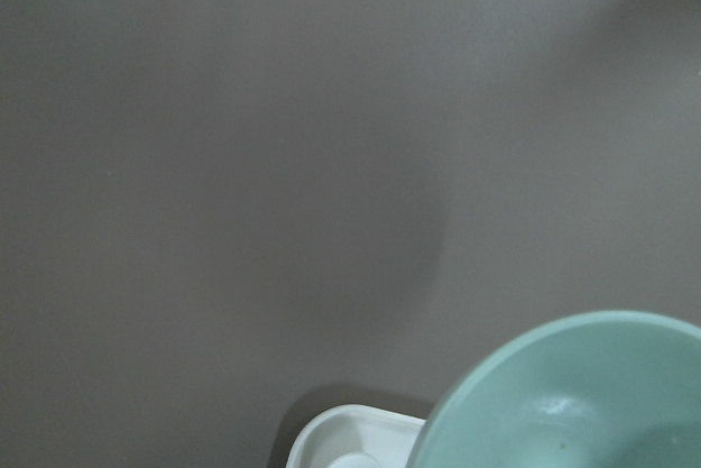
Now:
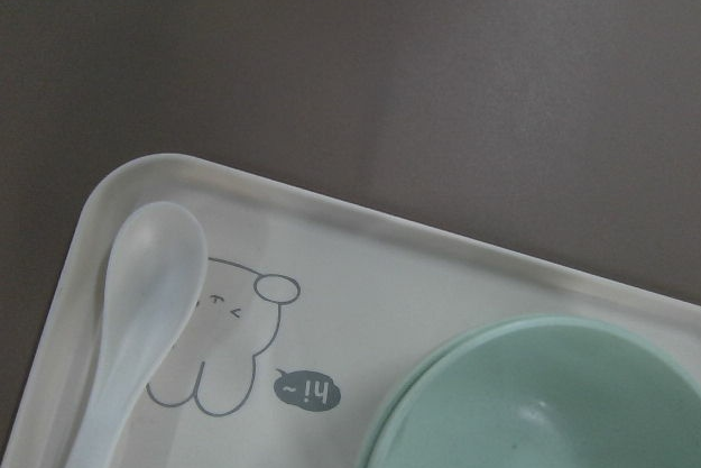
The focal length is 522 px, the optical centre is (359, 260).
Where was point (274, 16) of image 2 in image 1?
[415, 280]
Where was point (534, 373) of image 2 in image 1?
out of view
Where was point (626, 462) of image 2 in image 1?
out of view
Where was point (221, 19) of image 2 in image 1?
[377, 285]
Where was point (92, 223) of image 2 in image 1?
[294, 461]
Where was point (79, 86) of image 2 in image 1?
[274, 346]
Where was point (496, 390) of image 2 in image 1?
out of view
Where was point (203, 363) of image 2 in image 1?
out of view
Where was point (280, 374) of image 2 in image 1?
out of view
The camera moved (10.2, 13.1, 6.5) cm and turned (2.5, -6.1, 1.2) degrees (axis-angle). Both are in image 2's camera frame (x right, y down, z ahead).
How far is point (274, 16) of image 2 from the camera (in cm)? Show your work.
Match in image 1: (415, 280)
Lens distortion: small
With the camera's turn undone = (415, 280) rotated by (-2.5, 6.1, -1.2) degrees = (473, 302)
Disparity in y = 302 - 16 = 286 px
Pixels from centre = 302 - 260 = 42 px
Depth = (focal length * move down - pixels from centre * move ahead) / disparity = (522 * 13.1 - 42 * 6.5) / 286 = (6838.2 - 273) / 286 = 6565.2 / 286 = 23.0 cm
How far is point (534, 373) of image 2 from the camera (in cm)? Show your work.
Match in image 1: out of view, so can't triangulate
Depth by eye: about 19.9 cm
